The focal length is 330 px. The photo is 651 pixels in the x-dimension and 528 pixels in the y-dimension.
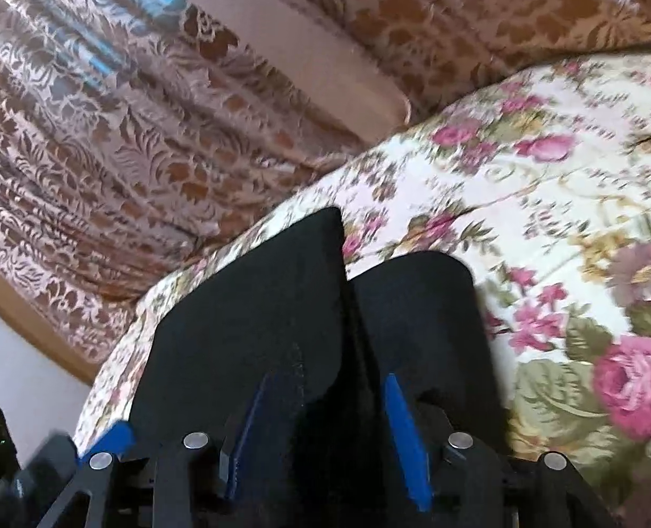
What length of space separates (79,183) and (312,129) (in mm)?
502

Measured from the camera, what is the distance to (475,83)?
1.429 feet

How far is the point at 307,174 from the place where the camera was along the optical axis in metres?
0.575

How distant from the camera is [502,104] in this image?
34.0 cm

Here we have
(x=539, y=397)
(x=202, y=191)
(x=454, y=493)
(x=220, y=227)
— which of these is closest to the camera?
(x=454, y=493)

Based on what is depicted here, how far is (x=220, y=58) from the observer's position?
450mm

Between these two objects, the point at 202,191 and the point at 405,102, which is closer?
the point at 405,102

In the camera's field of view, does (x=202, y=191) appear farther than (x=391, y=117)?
Yes

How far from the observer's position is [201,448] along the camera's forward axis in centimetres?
7.4

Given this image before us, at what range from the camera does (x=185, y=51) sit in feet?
1.305

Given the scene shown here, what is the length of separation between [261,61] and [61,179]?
49.2 cm

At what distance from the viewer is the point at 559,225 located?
0.618 ft

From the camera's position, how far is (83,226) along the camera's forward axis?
0.615 metres

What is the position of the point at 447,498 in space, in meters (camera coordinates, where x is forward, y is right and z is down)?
(0.056, 0.028, 0.052)

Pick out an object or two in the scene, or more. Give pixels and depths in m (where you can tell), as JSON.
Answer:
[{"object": "pants", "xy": [250, 305]}, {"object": "brown patterned curtain", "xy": [117, 130], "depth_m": 0.479}]

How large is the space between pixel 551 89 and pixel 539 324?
339 millimetres

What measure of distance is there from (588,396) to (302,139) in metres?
0.513

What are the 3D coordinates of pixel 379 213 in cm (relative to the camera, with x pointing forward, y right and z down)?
(35.0, 5.8, -5.5)
